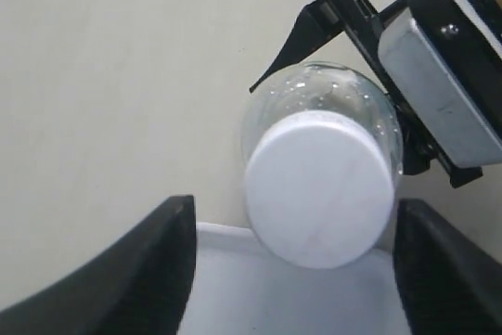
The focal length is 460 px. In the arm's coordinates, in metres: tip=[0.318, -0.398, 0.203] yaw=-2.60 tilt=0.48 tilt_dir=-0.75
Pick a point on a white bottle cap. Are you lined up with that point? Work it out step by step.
White bottle cap: pixel (317, 188)
Where the gripper would land: (304, 228)
Error right in the picture ≈ 0.004 m
Error up in the picture ≈ 0.010 m
Picture right, in the arm's axes = (cos(yaw), sin(yaw)) = (cos(-2.60), sin(-2.60)) = (-0.857, -0.516)
Picture up, in the arm's axes = (-sin(yaw), cos(yaw)) = (0.516, -0.857)
Move = error right × picture right + error up × picture up = 0.004 × (-0.857, -0.516) + 0.010 × (0.516, -0.857) = (0.002, -0.011) m
New position = tip + move = (0.318, -0.398) + (0.002, -0.011) = (0.320, -0.409) m
Distance to move = √(0.002² + (-0.011)²) = 0.011 m
Lined up (within 0.02 m)? 0.011 < 0.02, so yes
